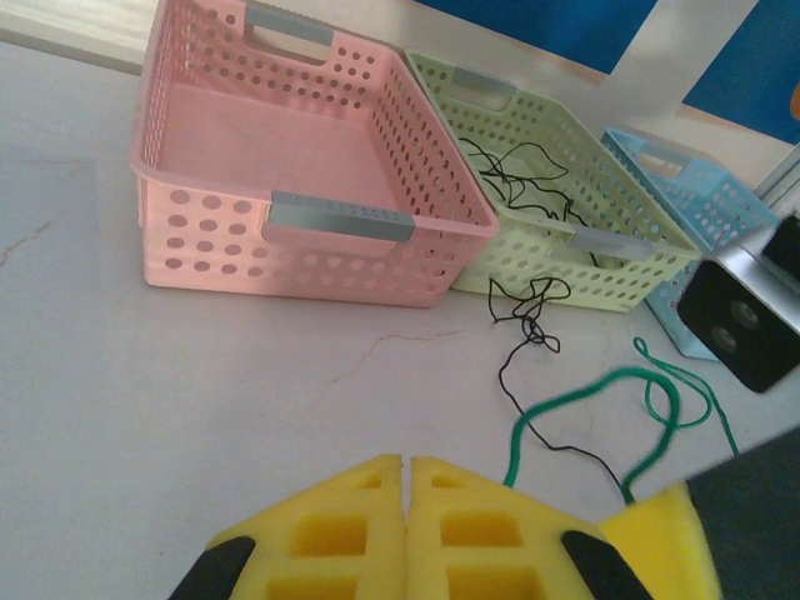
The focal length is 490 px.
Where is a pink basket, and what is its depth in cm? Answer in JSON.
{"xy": [298, 178], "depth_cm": 40.8}
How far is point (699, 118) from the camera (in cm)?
65.3
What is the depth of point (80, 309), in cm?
25.5
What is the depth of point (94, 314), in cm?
25.7
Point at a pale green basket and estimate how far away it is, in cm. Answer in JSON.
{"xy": [638, 244], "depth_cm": 36.2}
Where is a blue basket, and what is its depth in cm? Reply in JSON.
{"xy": [706, 200], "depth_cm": 64.5}
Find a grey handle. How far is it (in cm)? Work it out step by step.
Location: (298, 211)
Endpoints: (272, 206), (412, 230)
Size in the image = √((412 - 272)² + (230 - 206)²) = 142 px
Real size ≈ 7.7 cm
Depth = focal length × real size / size in the image = 490 × 7.7 / 142 = 26.6 cm
